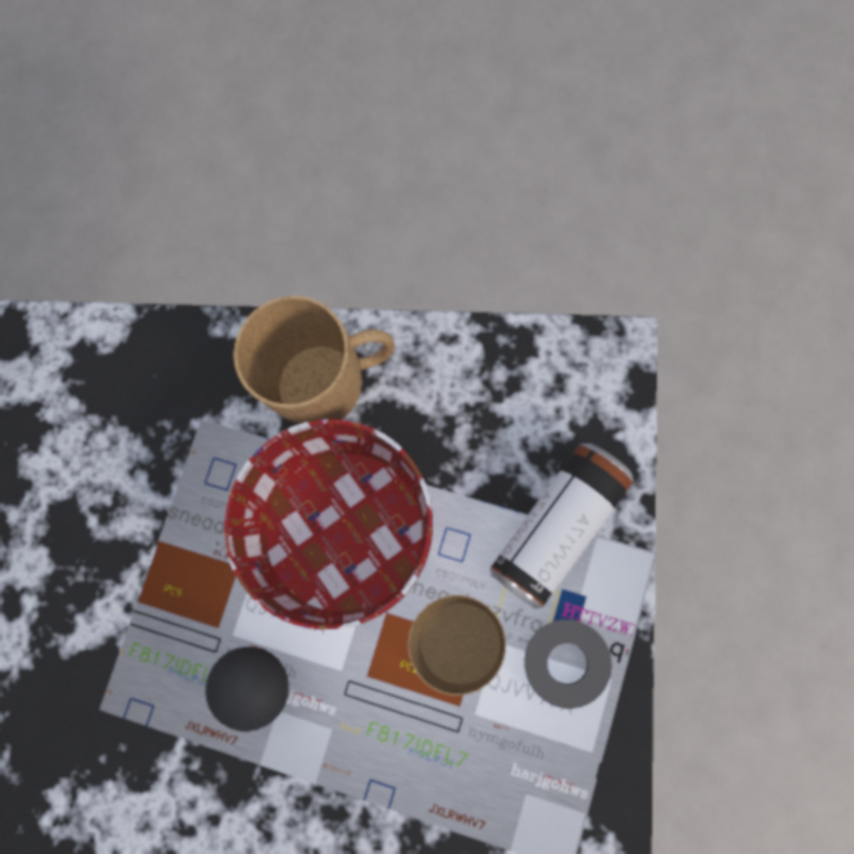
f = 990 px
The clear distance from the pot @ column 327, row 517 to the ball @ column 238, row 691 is 3.5 cm.
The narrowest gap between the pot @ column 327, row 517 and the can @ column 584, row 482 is 5.1 cm.
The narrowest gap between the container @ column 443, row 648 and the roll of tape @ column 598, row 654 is 1.7 cm.
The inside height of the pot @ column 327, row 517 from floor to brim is 7.4 cm.
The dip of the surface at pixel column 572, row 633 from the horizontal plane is 0 deg.
